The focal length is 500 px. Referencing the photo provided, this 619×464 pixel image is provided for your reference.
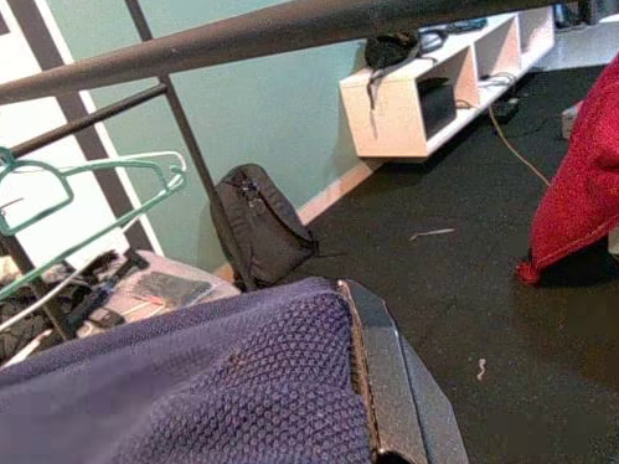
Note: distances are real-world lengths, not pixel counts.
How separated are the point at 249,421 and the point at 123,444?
0.021 m

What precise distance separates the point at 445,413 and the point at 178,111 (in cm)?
70.5

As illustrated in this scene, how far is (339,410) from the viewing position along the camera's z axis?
67mm

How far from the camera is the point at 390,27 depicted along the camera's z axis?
166 mm

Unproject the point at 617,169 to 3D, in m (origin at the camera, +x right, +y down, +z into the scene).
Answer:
(0.605, -0.123, 1.000)

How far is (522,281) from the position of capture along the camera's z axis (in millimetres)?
1306

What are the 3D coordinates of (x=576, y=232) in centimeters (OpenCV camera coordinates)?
(57.6, 0.1, 109.7)

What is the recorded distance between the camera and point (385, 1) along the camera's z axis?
15.7 cm

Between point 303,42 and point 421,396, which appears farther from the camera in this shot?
point 303,42

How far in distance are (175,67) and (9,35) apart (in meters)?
1.162

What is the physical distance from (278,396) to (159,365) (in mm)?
62

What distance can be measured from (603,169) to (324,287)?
1102mm

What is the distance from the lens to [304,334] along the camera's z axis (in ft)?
0.253

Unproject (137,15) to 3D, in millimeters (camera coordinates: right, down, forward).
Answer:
(-238, -299, 677)

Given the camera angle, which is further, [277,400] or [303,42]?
[303,42]

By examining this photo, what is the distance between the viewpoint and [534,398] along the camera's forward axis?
1.009 metres

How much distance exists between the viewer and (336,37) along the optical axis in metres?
0.176

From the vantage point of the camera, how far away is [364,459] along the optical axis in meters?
0.064

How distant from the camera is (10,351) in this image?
2.915 feet
